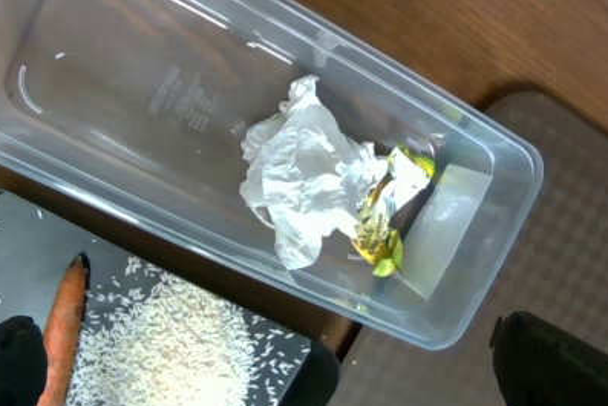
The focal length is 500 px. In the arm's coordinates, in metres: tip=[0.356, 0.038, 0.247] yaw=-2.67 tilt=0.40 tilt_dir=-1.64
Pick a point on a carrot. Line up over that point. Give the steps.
Carrot: at (63, 330)
Going straight down, the gripper lands at: (185, 172)
Gap right in the image ≈ -0.080 m
Gap up in the image ≈ -0.100 m
Image right, in the arm's axes = (cos(yaw), sin(yaw)) = (cos(-2.67), sin(-2.67)) = (-0.891, -0.454)
Image up, in the arm's axes = (-sin(yaw), cos(yaw)) = (0.454, -0.891)
Move = gap right × image right + gap up × image up = -0.080 × (-0.891, -0.454) + (-0.100) × (0.454, -0.891) = (0.026, 0.125) m
Goal = tip + move = (0.356, 0.038) + (0.026, 0.125) = (0.382, 0.163) m
Distance to move = √(0.026² + 0.125²) = 0.128 m
Lined up to begin with (within 0.02 m)? 0.128 ≥ 0.02, so no
